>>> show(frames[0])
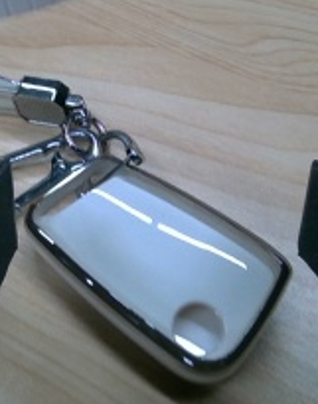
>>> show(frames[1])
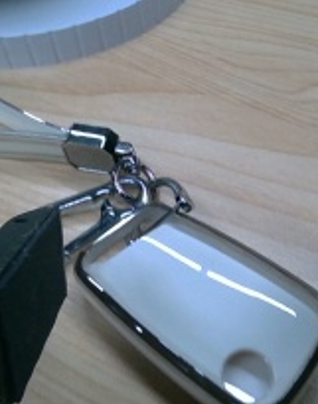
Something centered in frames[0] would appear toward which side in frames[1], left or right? right
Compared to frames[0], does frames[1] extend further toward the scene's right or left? left
